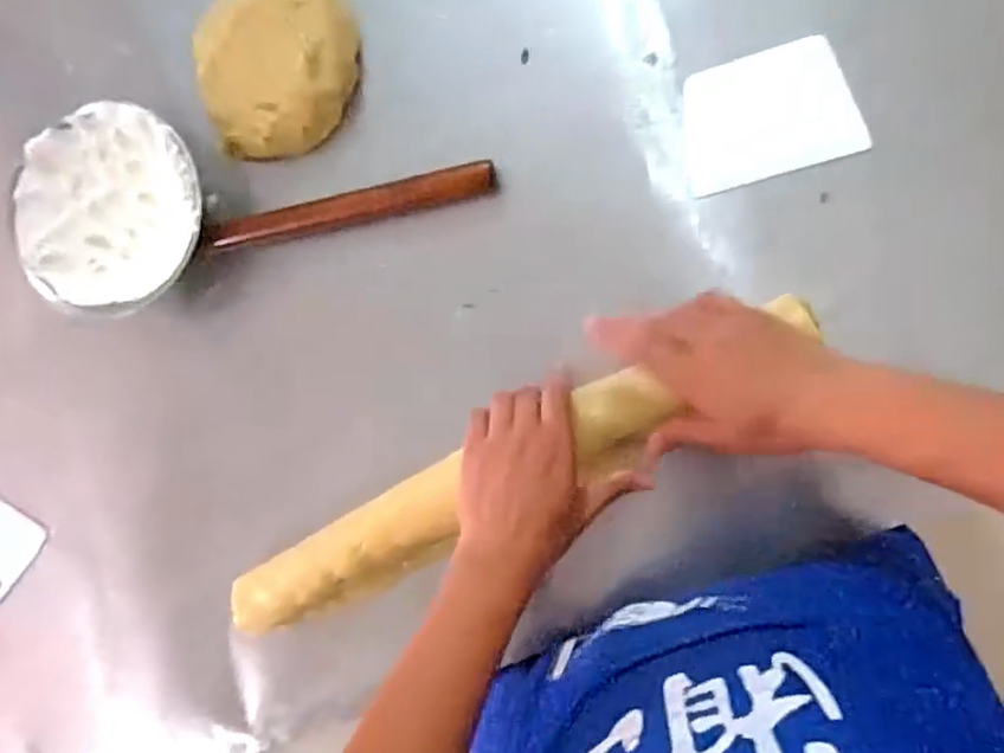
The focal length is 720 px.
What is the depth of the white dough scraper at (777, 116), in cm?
57.4
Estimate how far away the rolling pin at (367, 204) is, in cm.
64.6
